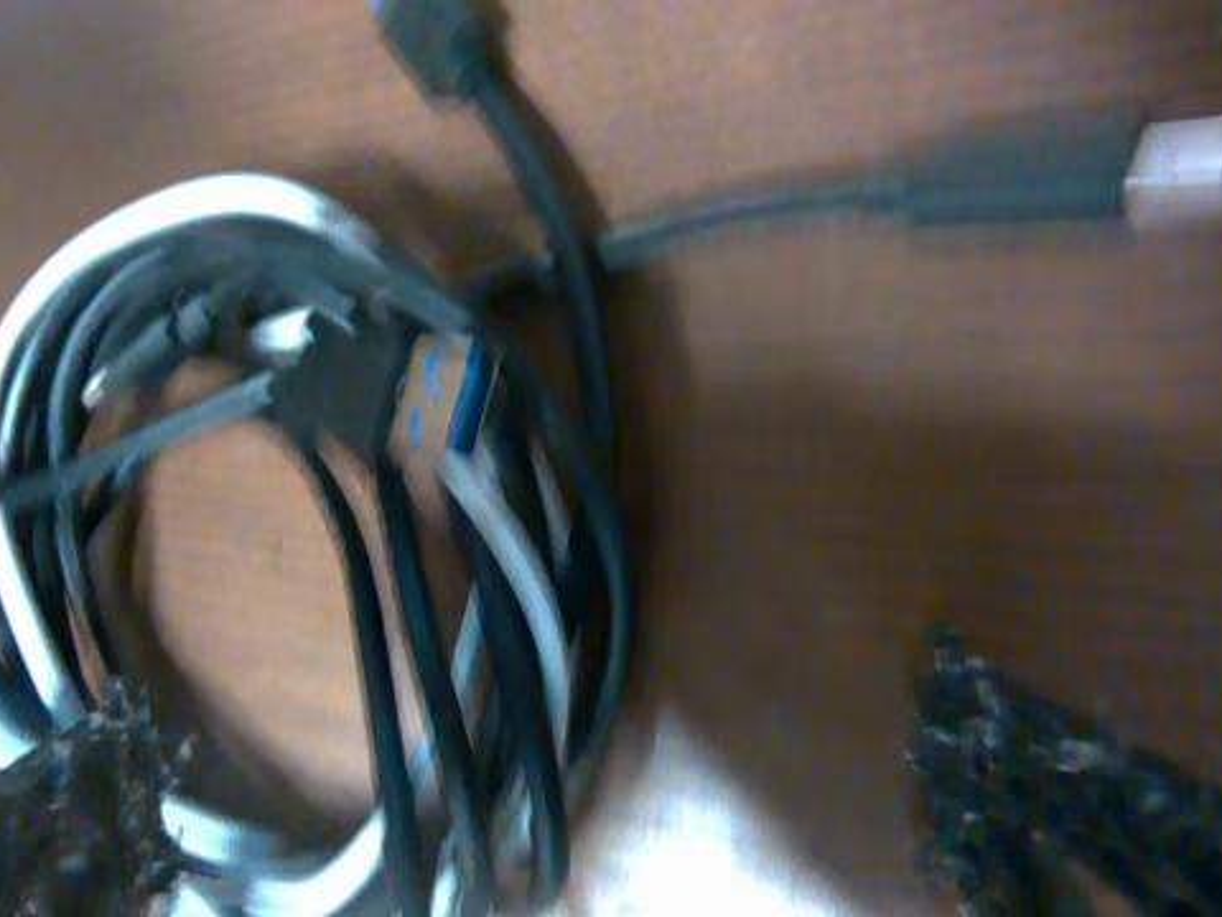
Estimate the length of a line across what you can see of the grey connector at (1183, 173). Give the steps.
Physical size ≈ 1.2 cm
Endpoints: (1180, 121), (1187, 225)
Size in pixels = √((1187 - 1180)² + (225 - 121)²) = 104 px
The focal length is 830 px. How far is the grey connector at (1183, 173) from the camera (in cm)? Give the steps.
Distance = focal length × physical size / size in pixels = 830 × 1.2 / 104 = 9.6 cm
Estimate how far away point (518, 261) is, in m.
0.126
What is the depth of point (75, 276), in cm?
13.9
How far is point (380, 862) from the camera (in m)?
0.120
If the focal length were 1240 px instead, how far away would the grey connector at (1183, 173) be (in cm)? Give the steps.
Distance = focal length × physical size / size in pixels = 1240 × 1.2 / 104 = 14.3 cm
